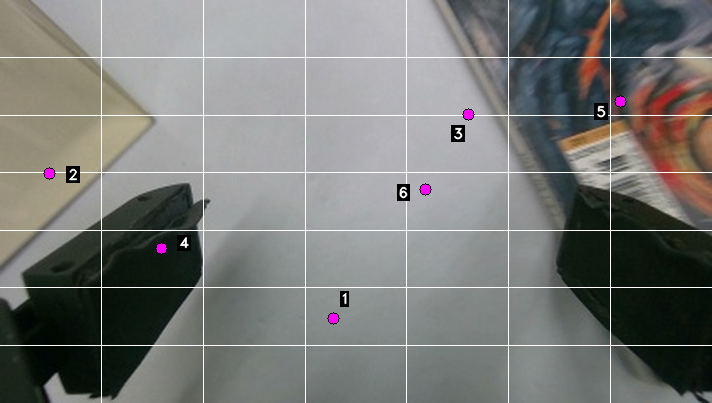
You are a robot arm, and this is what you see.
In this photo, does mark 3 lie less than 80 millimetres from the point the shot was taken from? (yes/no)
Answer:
No.
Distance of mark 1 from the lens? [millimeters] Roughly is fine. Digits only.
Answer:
101
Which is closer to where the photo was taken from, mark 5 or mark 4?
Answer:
mark 4
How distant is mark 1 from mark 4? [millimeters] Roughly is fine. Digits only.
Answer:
50
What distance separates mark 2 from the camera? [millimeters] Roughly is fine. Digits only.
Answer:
118
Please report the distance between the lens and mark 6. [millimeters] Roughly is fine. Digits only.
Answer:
111
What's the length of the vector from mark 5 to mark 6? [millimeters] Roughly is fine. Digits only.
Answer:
68
